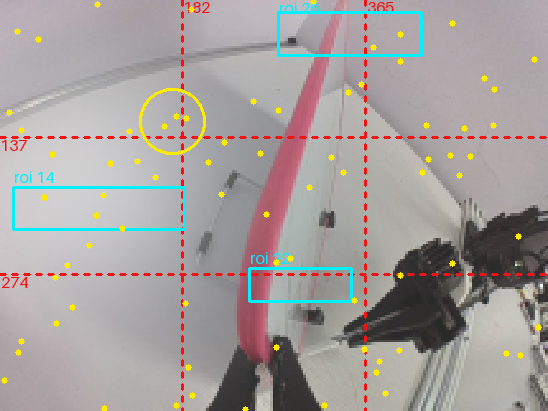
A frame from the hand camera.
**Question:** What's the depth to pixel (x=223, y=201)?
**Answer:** Approximately 39.1 centimetres.

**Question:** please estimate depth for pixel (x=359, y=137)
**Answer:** Approximately 65.2 centimetres.

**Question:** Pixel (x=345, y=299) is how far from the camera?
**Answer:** Approximately 39.3 centimetres.

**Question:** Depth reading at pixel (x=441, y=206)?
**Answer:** Approximately 68.1 centimetres.

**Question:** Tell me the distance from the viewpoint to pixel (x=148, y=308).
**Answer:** Approximately 27.7 centimetres.

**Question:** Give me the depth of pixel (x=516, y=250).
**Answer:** Approximately 19.9 centimetres.

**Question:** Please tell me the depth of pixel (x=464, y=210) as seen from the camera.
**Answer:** Approximately 72.9 centimetres.

